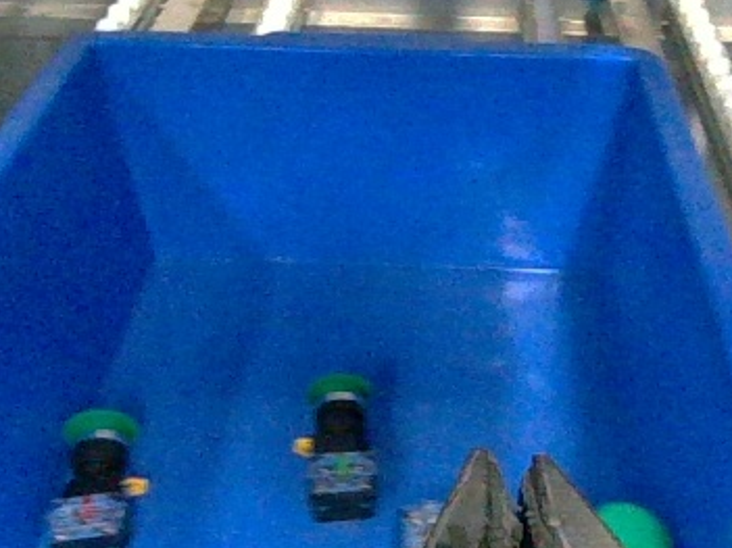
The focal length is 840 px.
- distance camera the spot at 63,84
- Approximately 50.8 centimetres
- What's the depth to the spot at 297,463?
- Approximately 48.2 centimetres
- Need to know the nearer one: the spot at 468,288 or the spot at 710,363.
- The spot at 710,363
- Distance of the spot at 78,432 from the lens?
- Approximately 47.4 centimetres
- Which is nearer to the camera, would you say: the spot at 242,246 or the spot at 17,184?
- The spot at 17,184
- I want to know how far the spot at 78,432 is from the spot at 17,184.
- Approximately 13.9 centimetres
